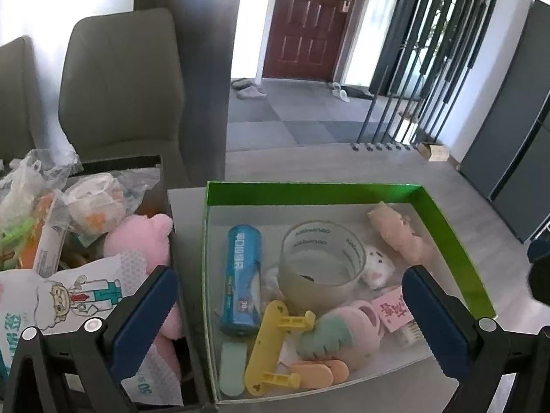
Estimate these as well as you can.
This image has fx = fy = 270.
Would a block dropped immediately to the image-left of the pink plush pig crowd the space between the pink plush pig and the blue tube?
no
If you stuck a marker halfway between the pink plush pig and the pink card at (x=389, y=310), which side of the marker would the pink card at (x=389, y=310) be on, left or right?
right
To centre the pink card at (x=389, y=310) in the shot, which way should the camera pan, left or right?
right
